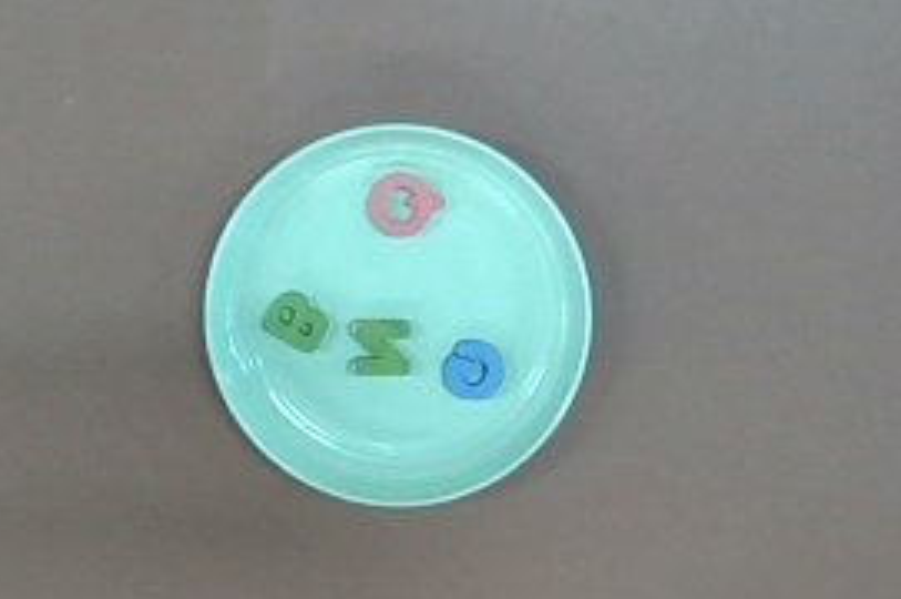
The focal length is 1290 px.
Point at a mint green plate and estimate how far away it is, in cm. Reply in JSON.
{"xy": [393, 277], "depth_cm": 67.6}
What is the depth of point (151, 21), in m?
0.660
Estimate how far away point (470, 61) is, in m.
0.658
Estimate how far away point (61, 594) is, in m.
0.719
